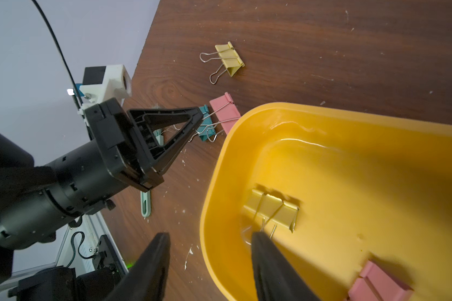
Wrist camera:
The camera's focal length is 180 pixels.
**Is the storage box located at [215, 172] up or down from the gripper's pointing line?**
Move down.

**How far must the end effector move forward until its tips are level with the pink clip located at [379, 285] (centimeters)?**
That'd be 1.6 cm.

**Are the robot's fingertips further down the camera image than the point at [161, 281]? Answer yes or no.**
No.

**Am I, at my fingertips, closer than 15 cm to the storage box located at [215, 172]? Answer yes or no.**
Yes.

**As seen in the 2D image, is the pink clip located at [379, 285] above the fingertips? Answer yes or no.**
No.

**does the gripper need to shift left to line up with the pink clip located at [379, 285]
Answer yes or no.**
No.

